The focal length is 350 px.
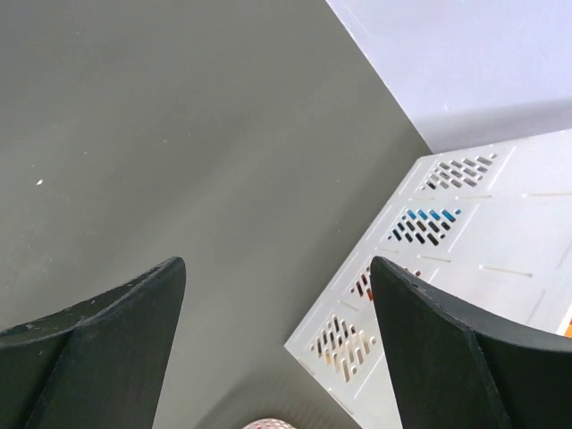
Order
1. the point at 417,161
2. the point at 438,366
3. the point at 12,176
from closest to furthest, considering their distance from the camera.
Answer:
the point at 438,366 → the point at 12,176 → the point at 417,161

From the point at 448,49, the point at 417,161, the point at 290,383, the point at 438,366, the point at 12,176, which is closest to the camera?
the point at 438,366

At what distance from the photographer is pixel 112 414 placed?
0.09m

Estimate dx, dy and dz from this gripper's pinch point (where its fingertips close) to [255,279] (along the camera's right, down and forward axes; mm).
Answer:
(-34, 56, 283)

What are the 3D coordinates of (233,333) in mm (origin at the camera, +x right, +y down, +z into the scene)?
(-63, 141, 424)

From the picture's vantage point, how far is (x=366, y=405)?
0.949 ft

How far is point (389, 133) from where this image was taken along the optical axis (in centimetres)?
49.8

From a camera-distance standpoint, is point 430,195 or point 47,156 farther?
point 430,195

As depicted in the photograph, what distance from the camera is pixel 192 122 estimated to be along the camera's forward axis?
39.9cm

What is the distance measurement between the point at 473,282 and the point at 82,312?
0.29m

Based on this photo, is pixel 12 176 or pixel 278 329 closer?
pixel 12 176

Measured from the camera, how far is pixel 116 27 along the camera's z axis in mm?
367

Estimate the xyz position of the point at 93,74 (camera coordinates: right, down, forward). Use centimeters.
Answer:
(-20.0, -14.9, 36.0)

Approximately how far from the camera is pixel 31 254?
345 mm

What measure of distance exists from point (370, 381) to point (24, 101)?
0.42m

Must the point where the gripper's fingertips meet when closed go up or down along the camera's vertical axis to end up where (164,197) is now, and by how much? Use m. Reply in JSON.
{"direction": "up", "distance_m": 0.042}

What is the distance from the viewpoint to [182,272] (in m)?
0.15

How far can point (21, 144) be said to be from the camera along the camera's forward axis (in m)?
0.34

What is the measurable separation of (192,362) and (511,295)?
1.094 feet

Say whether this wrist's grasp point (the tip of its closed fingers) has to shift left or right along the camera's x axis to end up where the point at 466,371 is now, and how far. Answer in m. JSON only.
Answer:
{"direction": "right", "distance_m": 0.042}

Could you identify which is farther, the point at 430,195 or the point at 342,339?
the point at 430,195

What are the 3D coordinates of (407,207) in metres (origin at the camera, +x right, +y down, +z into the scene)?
(0.156, -0.012, 0.449)

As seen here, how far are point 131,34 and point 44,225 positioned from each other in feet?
0.72

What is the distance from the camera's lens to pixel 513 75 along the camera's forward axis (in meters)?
0.36

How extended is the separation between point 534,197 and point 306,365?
28.0 cm

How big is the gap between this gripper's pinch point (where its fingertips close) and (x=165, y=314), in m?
0.05

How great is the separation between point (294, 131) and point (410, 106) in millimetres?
178
